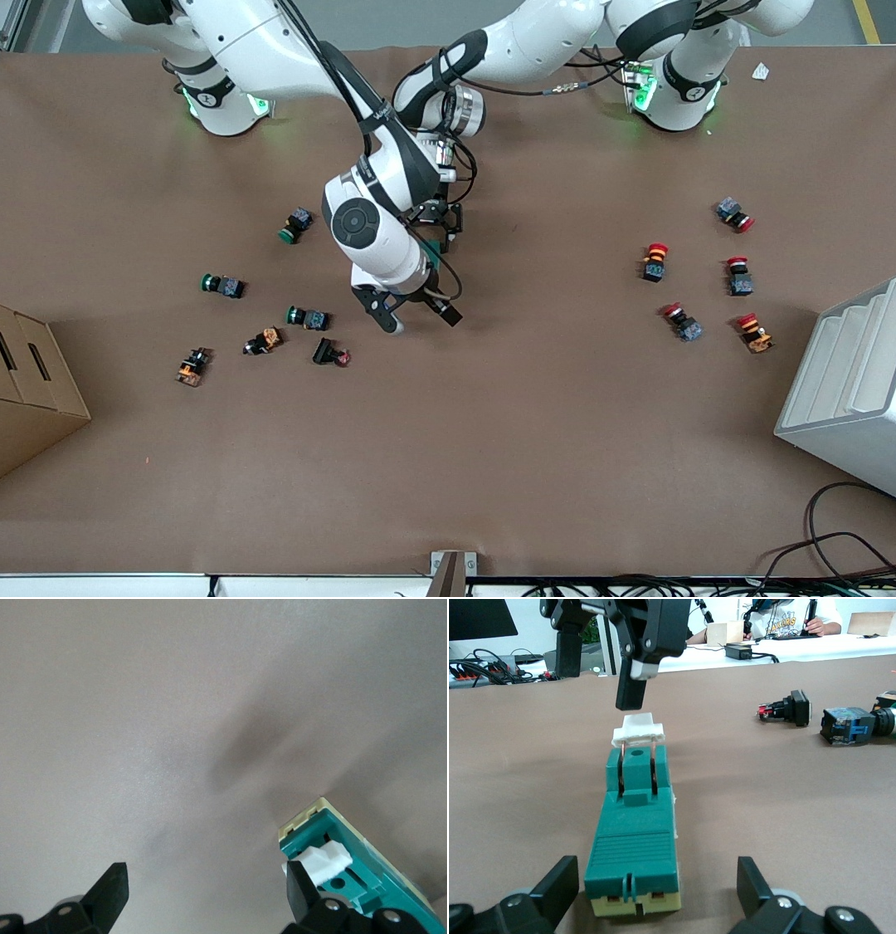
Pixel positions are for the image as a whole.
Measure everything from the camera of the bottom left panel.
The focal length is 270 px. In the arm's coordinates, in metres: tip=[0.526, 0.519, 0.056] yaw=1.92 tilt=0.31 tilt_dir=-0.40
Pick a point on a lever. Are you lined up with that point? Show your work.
Lever: pixel (323, 861)
Where the gripper would land: (225, 819)
Gap right in the image: about 0.067 m
Gap up in the image: about 0.009 m (measured parallel to the ground, though from here the point appears below the landing spot)
Image right, in the arm's axes = (cos(yaw), sin(yaw)) = (cos(1.92), sin(1.92)) = (-0.342, 0.940)
Image up, in the arm's axes = (-sin(yaw), cos(yaw)) = (-0.940, -0.342)
Move = gap right * image right + gap up * image up = 0.067 * (-0.342, 0.940) + 0.009 * (-0.940, -0.342) = (-0.031, 0.060) m
New position = tip + move = (0.526, 0.519) + (-0.031, 0.060) = (0.495, 0.579) m
Distance to move = sqrt((-0.031)^2 + 0.060^2) = 0.068 m
Lined up (within 0.02 m)? 0.068 >= 0.02, so no
